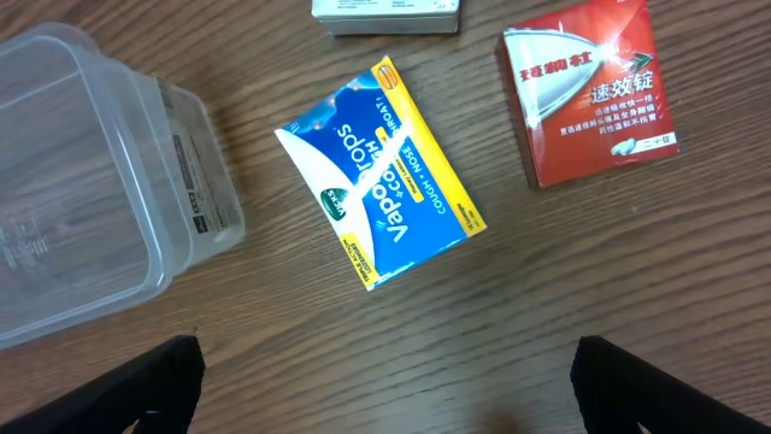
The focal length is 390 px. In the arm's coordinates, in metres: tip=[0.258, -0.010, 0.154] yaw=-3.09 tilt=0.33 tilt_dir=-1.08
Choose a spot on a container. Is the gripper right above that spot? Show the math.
Container: pixel (122, 211)
Going straight down, the gripper lands at: (416, 245)
Offset right in the picture ≈ -0.225 m
Offset up in the picture ≈ 0.011 m
Picture right, in the arm's axes = (cos(yaw), sin(yaw)) = (cos(-3.09), sin(-3.09)) = (-0.999, -0.052)
Picture up, in the arm's axes = (-sin(yaw), cos(yaw)) = (0.052, -0.999)
Move = offset right × picture right + offset up × picture up = -0.225 × (-0.999, -0.052) + 0.011 × (0.052, -0.999) = (0.225, 0.001) m
New position = tip + move = (0.258, -0.010) + (0.225, 0.001) = (0.483, -0.009) m
Distance to move = √(0.225² + 0.001²) = 0.225 m
Lined up (within 0.02 m)? 0.225 ≥ 0.02, so no
